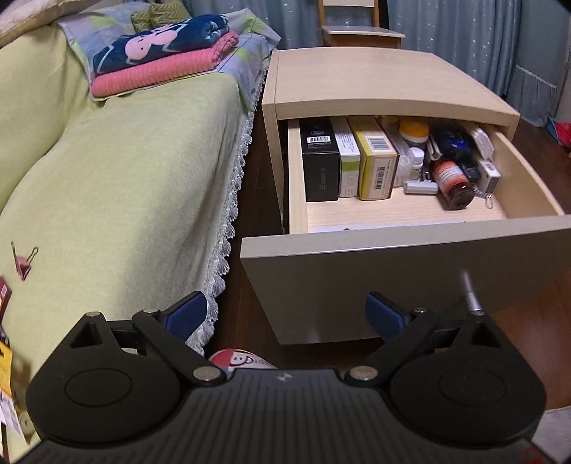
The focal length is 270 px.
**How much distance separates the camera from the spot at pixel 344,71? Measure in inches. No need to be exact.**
about 14 inches

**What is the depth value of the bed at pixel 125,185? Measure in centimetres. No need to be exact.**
about 32 centimetres

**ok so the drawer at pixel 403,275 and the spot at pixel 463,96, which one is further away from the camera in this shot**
the spot at pixel 463,96

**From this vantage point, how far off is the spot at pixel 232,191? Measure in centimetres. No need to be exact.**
about 63 centimetres

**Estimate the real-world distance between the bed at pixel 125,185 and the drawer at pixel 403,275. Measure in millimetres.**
about 355 millimetres

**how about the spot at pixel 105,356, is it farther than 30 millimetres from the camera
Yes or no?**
yes

